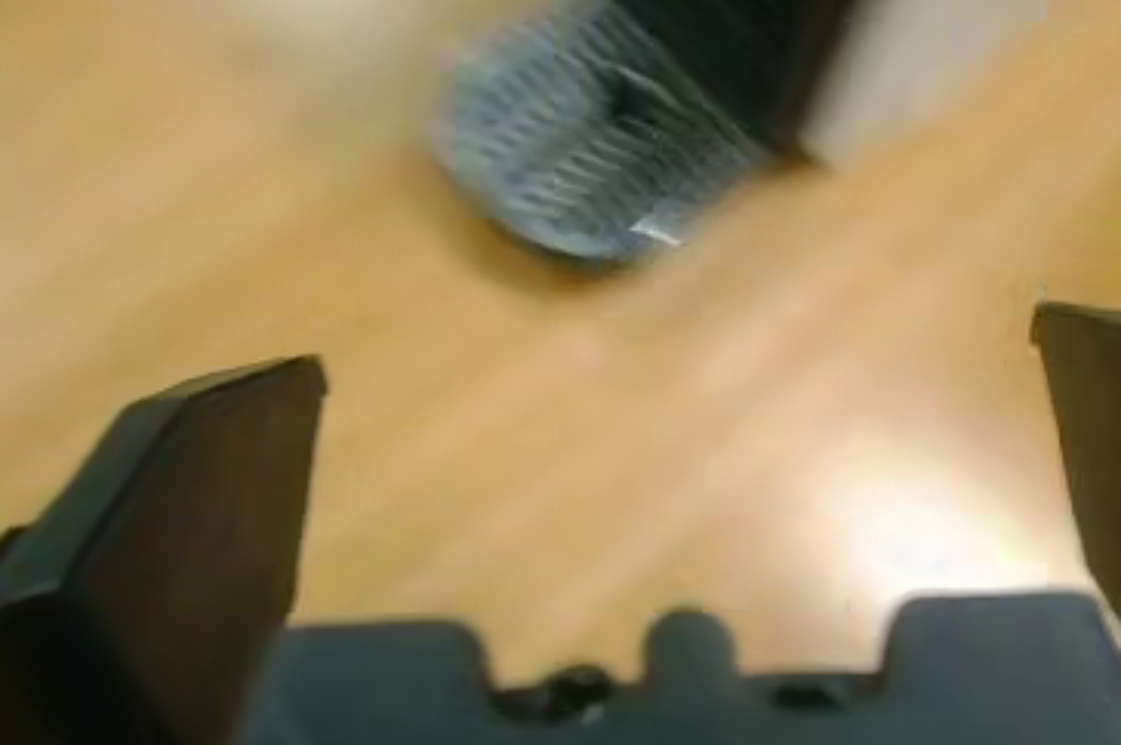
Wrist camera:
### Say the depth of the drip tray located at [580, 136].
28.6 cm

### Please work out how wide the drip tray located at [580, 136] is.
8.9 cm

